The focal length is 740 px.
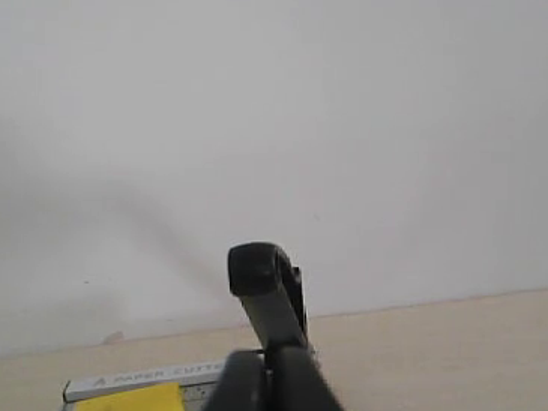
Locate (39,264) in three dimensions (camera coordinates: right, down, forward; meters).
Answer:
(-0.217, 0.055, 0.688)

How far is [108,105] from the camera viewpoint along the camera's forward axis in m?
0.633

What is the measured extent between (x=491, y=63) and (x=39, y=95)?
14.89 inches

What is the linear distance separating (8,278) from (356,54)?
1.248ft

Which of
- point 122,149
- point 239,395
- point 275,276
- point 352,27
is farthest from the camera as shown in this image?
point 122,149

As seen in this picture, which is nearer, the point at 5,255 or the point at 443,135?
the point at 443,135

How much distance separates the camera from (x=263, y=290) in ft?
0.824

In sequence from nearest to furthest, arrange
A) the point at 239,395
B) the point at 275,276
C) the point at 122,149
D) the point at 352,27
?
the point at 239,395
the point at 275,276
the point at 352,27
the point at 122,149

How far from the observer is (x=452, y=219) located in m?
0.652

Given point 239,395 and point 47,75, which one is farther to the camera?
point 47,75

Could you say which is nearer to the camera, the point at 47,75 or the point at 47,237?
the point at 47,75

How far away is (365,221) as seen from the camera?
25.85 inches

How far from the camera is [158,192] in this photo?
25.89 inches

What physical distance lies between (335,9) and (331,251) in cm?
21.2

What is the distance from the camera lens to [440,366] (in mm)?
577

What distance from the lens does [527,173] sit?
63.3cm

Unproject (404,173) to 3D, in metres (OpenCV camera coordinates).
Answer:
(0.113, -0.028, 0.639)

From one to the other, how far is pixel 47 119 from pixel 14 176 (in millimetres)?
63

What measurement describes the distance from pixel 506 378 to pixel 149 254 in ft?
1.067

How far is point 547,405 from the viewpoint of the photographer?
0.510 metres

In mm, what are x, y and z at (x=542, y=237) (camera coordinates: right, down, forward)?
(236, 28, 653)

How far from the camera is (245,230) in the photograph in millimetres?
666

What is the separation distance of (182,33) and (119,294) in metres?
0.252
